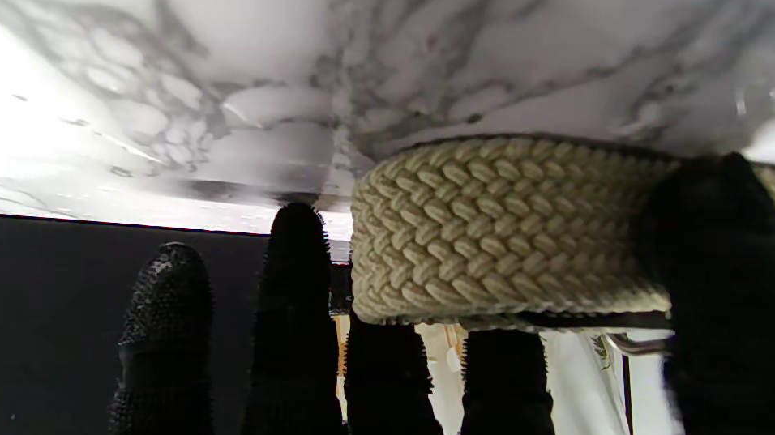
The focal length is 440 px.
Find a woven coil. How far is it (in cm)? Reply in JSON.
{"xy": [491, 217], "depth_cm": 7.5}
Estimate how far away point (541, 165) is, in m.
0.076
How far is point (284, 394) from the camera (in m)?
0.091
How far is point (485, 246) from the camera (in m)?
0.074
